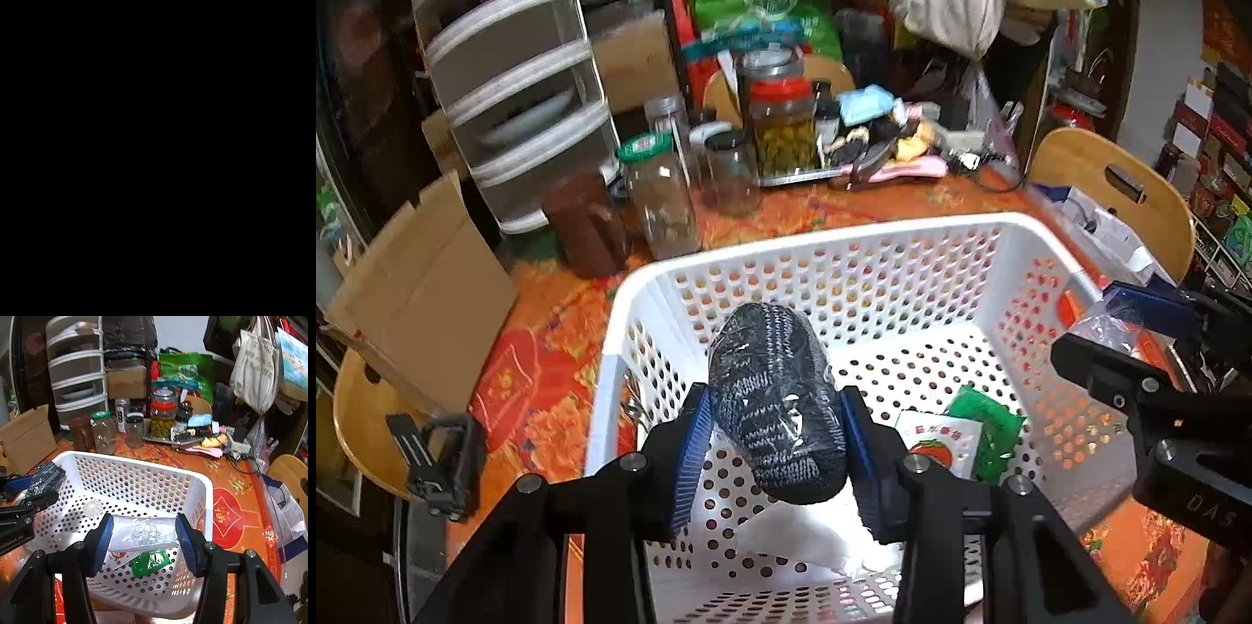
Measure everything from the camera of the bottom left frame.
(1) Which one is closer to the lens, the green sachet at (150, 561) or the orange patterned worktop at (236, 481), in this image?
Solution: the green sachet
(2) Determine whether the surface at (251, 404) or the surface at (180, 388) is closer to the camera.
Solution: the surface at (251, 404)
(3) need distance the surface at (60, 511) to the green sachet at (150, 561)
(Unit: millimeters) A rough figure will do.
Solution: 227 mm
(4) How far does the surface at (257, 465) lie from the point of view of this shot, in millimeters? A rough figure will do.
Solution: 477 mm
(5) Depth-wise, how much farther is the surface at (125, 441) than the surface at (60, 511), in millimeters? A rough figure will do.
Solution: 283 mm
